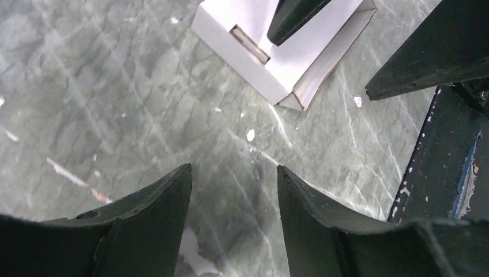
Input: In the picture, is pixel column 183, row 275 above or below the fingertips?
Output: below
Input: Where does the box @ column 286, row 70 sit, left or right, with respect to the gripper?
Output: right
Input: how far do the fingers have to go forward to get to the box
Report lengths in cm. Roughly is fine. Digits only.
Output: 6
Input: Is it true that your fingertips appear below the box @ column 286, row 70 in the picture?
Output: yes
